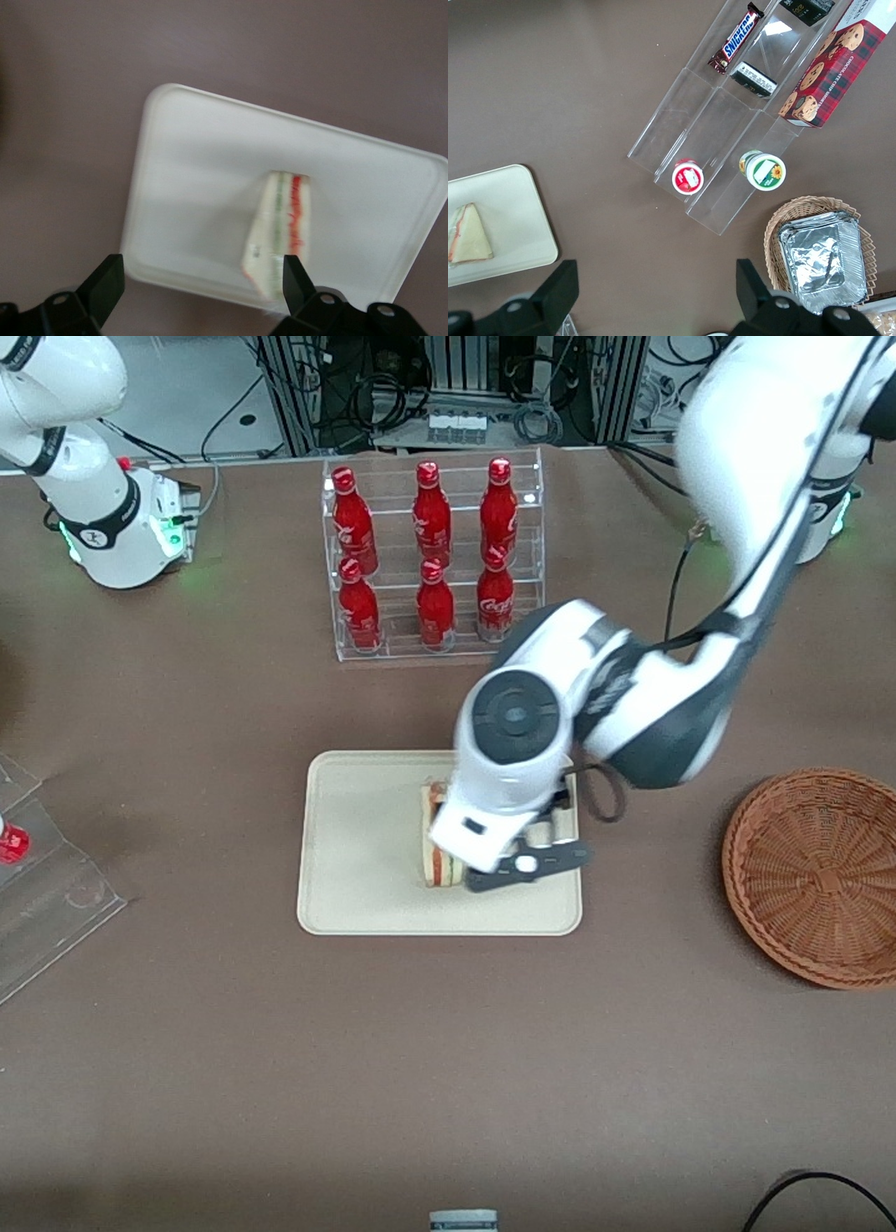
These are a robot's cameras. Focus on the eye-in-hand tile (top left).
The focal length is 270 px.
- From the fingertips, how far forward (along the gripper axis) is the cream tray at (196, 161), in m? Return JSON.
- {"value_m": 0.176}
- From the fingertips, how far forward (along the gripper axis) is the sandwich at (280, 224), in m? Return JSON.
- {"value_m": 0.170}
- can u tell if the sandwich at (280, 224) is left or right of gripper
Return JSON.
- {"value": "right"}
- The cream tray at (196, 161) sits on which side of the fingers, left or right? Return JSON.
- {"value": "left"}
